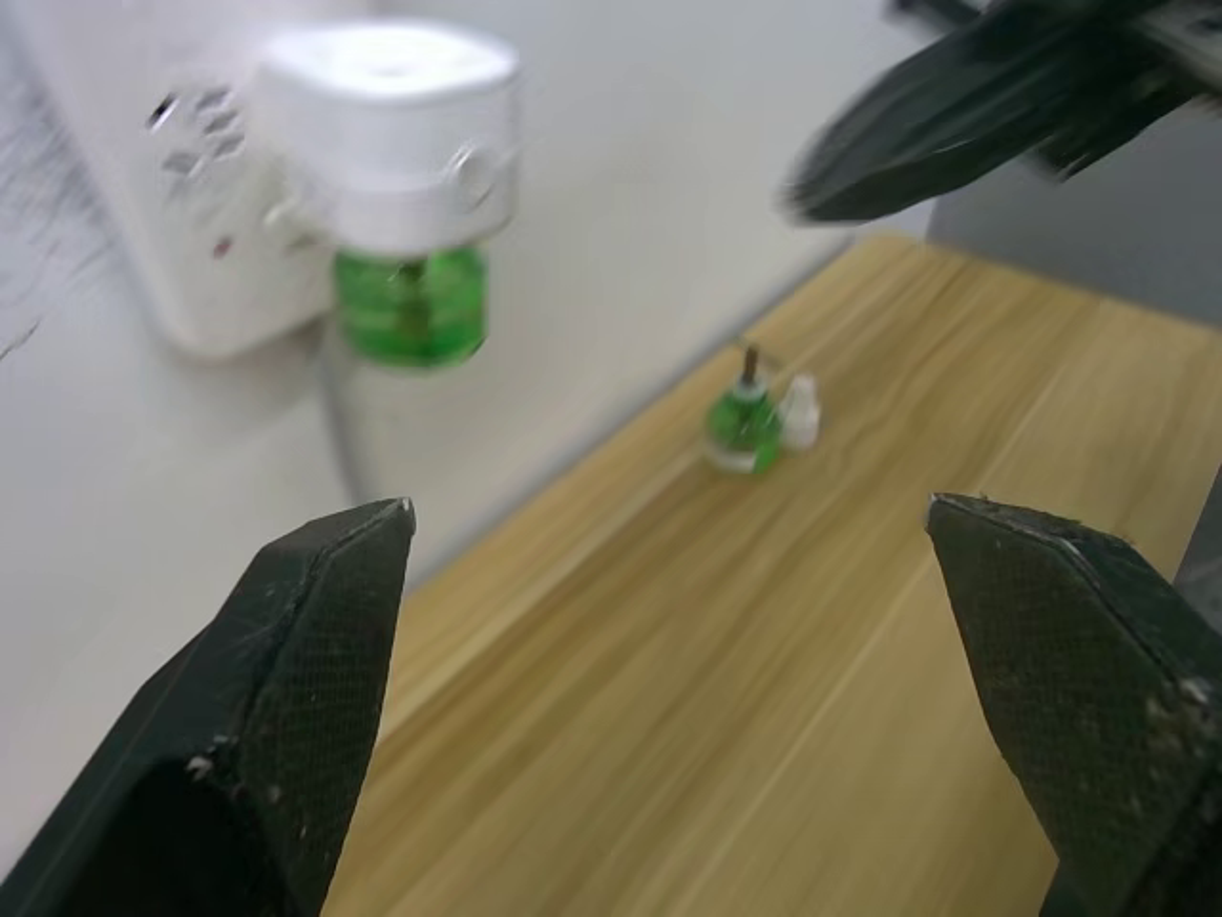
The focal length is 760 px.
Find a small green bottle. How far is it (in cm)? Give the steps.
Position in the image: (745, 425)
Endpoints: (711, 410), (774, 410)
Span in pixels = 774 - 711 = 63 px
Physical span ≈ 3.6 cm
Depth = focal length · physical span / span in pixels = 760 · 3.6 / 63 = 43.4 cm
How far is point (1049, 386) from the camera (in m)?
0.484
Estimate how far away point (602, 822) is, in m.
0.292
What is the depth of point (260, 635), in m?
0.065
